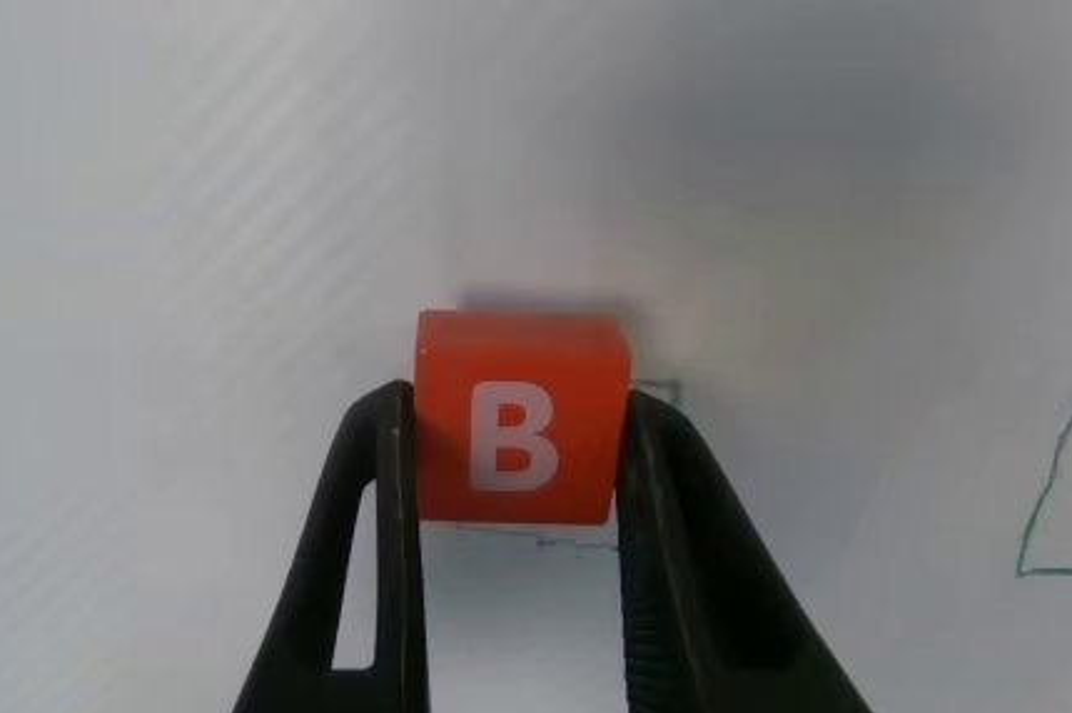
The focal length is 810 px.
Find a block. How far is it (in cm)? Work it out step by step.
Position in the image: (519, 390)
Opposite edges: (417, 417), (622, 417)
Size in the image = 622 - 417 = 205 px
Actual size ≈ 2.9 cm
Distance from the camera = focal length * actual size / size in the image = 810 * 2.9 / 205 = 11.5 cm
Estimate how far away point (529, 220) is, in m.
0.13
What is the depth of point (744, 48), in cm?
11.9
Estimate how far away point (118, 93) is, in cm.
12.8
